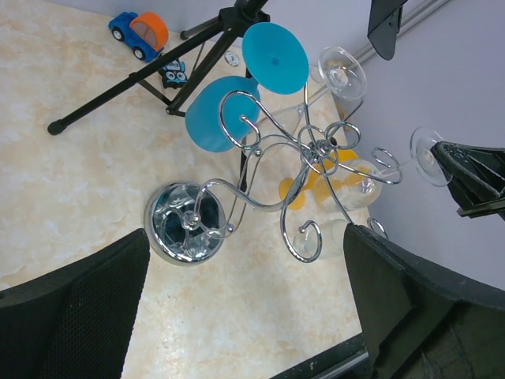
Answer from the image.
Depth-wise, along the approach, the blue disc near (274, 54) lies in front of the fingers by 231 mm.
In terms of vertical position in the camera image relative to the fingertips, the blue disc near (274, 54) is further up.
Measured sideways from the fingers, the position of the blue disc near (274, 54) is 22 mm to the right.
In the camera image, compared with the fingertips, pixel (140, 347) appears lower.
